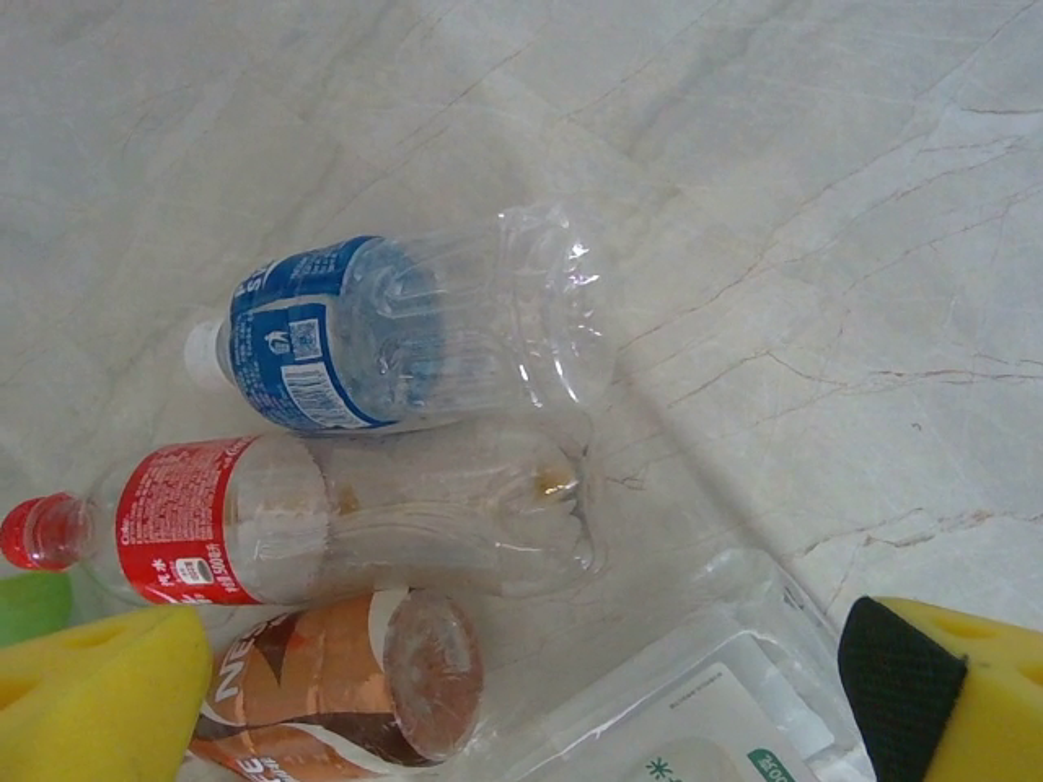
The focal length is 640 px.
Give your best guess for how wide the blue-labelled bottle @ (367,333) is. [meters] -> Approximately 0.061 meters.
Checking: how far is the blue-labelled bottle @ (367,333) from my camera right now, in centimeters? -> Approximately 18.9 centimeters.
